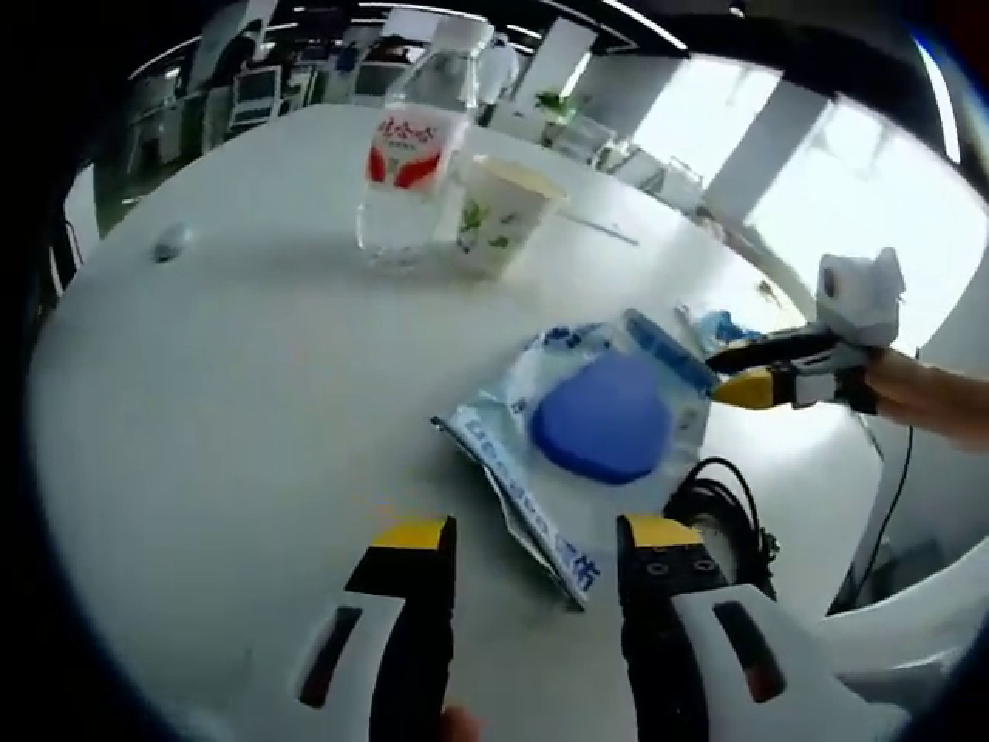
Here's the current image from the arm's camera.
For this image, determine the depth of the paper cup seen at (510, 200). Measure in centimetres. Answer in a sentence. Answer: The paper cup seen at (510, 200) lies at roughly 18.7 centimeters from the camera.
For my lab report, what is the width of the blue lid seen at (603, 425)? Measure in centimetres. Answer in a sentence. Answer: The estimated width of the blue lid seen at (603, 425) is 7.3 centimeters.
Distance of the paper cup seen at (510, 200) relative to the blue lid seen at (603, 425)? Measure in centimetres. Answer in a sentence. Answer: The paper cup seen at (510, 200) lies at a distance from the blue lid seen at (603, 425) of about 15.1 centimeters.
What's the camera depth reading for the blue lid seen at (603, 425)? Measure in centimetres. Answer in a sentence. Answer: The depth at the blue lid seen at (603, 425) is 18.1 centimeters.
